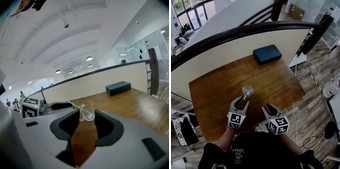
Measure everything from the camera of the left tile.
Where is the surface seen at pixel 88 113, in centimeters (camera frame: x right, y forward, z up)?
(2.2, 23.7, -15.5)

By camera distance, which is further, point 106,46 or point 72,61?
point 72,61

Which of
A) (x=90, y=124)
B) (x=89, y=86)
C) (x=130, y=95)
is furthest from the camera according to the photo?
(x=89, y=86)

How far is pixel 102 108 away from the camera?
0.316m

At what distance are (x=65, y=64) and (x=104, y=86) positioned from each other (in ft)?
16.839

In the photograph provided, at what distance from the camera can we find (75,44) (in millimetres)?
2960

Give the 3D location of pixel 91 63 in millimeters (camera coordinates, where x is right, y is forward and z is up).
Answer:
(831, 5653, 2561)

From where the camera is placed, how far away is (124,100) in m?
0.299

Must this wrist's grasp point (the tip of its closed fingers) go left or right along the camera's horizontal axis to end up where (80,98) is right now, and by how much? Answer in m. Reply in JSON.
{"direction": "left", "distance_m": 0.061}

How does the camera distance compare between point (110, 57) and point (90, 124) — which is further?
point (110, 57)

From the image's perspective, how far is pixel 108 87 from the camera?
483 mm

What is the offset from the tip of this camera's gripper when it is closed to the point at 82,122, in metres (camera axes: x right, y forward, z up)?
(-0.012, 0.145, -0.171)

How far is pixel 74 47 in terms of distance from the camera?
3.168 meters

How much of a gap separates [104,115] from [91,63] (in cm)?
624.0

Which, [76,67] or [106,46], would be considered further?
[76,67]

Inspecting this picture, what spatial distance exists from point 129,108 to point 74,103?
0.511 meters

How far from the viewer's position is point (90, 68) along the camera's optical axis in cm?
601.5

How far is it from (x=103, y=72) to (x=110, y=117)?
556 mm

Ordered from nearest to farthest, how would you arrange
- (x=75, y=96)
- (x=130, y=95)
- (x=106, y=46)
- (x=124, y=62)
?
(x=130, y=95)
(x=75, y=96)
(x=124, y=62)
(x=106, y=46)

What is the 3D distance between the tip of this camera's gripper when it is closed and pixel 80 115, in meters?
0.273

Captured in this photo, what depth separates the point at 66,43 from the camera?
101.82 inches

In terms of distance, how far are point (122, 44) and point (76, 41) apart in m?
3.132

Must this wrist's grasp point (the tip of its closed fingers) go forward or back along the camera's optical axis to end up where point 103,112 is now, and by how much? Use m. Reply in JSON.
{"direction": "back", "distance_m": 0.027}

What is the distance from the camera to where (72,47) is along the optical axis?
307.2 cm

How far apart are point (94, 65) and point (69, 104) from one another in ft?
22.086

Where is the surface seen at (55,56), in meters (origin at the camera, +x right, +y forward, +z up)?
(-2.331, 3.403, 2.245)

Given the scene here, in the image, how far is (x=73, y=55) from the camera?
3.987m
